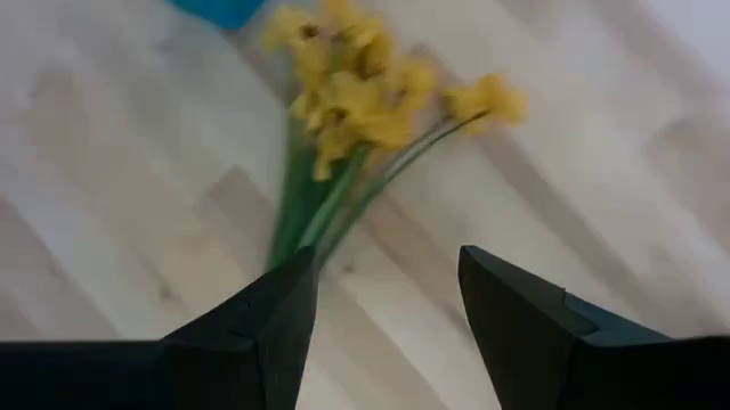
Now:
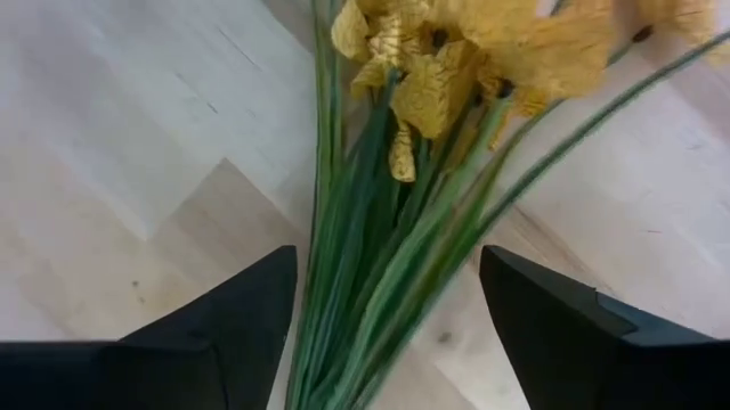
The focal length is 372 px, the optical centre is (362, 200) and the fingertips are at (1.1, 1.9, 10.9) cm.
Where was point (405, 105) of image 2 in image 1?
[324, 144]
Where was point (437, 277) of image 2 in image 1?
[343, 231]
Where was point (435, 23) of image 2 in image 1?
[341, 107]
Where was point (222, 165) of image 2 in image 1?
[235, 168]
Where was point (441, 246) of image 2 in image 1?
[345, 213]
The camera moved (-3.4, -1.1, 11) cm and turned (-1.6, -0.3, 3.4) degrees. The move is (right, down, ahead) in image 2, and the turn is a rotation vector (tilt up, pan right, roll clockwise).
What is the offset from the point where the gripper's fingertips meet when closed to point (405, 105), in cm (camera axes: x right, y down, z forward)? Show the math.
Same point in image 1: (324, 144)
Lens distortion: small
Corrected for the turn = (324, 144) rotated by (1.6, 0.3, -3.4) degrees = (322, 136)
Disparity in x = 322 - 405 = -83 px
Pixels from centre = 322 - 362 = -40 px
Depth = (focal length * move right - pixels from centre * move ahead) / disparity = (372 * (-3.4) - (-40) * 11) / (-83) = (-1264.8 - (-440)) / (-83) = -824.8 / (-83) = 9.9 cm
Right of the camera = (x - centre x) * depth / focal length = (405 - 362) * 9.9 / 372 = 1.1 cm
Down from the camera = (y - centre y) * depth / focal length = (105 - 200) * 9.9 / 372 = -2.5 cm
From the fingertips = (right, down, depth) - fingertips = (1.1, -2.5, 9.9) - (1.1, 1.9, 10.9) = (0.0, -4.4, -1.0) cm
Is that point where the fingertips would close? no
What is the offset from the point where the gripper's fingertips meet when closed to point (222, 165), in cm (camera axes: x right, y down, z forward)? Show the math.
Same point in image 1: (235, 168)
Lens distortion: small, but the shift is too small to rely on once the turn is undone
Depth by eye ≈ 12.6 cm
Right of the camera = (x - centre x) * depth / focal length = (222 - 362) * 12.6 / 372 = -4.7 cm
Down from the camera = (y - centre y) * depth / focal length = (165 - 200) * 12.6 / 372 = -1.2 cm
From the fingertips = (right, down, depth) - fingertips = (-4.7, -1.2, 12.6) - (1.1, 1.9, 10.9) = (-5.8, -3.1, 1.7) cm
Is that point where the fingertips would close? no
